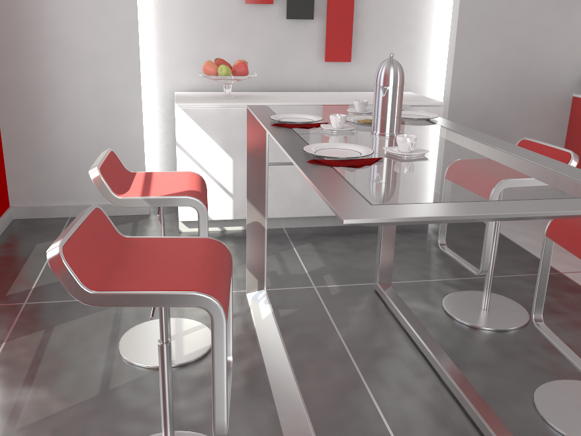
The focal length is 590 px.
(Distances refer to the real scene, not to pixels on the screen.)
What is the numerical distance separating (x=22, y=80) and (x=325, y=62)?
2154 millimetres

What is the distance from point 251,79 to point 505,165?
2948 mm

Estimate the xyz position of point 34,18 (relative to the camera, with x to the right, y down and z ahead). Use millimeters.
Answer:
(-1674, -1304, 3777)

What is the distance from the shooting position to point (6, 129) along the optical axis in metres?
3.96

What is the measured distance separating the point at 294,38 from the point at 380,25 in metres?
0.66

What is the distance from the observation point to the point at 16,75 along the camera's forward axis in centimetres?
386

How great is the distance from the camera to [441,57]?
459cm

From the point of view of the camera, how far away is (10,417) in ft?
6.94

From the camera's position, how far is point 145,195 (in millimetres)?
2227

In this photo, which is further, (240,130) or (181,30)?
(181,30)

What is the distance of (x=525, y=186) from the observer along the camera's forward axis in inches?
58.5

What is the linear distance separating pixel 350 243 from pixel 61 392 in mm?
2117

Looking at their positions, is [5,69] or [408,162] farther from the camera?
[5,69]

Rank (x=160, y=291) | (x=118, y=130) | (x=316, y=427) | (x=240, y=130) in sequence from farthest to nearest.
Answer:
1. (x=118, y=130)
2. (x=240, y=130)
3. (x=316, y=427)
4. (x=160, y=291)

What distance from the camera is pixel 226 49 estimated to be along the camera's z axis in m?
4.26

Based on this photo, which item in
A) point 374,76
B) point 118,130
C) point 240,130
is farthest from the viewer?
point 374,76

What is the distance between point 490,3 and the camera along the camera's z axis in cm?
431

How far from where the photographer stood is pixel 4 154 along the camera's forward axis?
4008mm

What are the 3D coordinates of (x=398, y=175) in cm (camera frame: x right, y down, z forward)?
(29, -11, 156)

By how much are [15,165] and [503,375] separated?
337 cm

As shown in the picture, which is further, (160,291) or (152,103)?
(152,103)

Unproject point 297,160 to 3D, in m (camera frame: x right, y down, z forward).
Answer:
(0.02, -0.17, 1.70)

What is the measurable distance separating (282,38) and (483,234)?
202 centimetres
